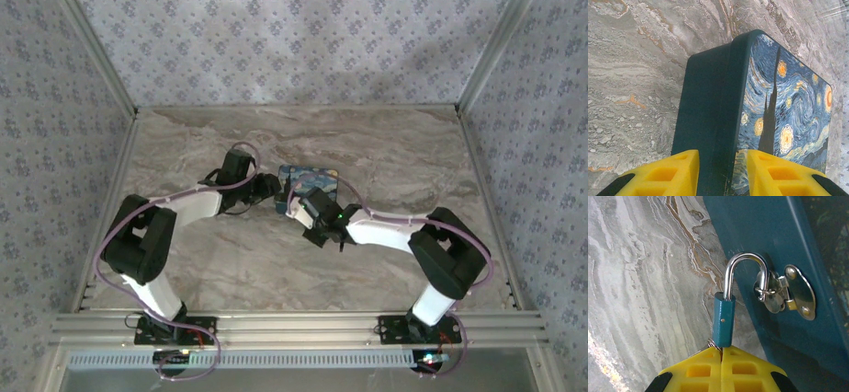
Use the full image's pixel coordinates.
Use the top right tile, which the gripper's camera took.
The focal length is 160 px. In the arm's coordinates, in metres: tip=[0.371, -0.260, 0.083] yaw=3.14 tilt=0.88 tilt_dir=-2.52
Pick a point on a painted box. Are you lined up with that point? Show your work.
Painted box: pixel (706, 102)
Spot straight below the gripper: (720, 157)
Offset right in the picture ~ 0.007 m, after correcting for the viewing angle (in raw pixels, the point is left of the landing spot)
Offset up in the picture ~ 0.032 m
Picture right, in the arm's axes = (cos(yaw), sin(yaw)) = (cos(3.14), sin(3.14)) = (-1.000, 0.002)
Picture up, in the arm's axes = (-sin(yaw), cos(yaw)) = (-0.002, -1.000)
Move = offset right * picture right + offset up * picture up = 0.007 * (-1.000, 0.002) + 0.032 * (-0.002, -1.000) = (-0.007, -0.032) m
Target = tip + move = (0.371, -0.260) + (-0.007, -0.032) = (0.364, -0.292) m
Distance to move = sqrt((-0.007)**2 + (-0.032)**2) = 0.033 m
Lined up (within 0.02 m)? 0.033 >= 0.02, so no
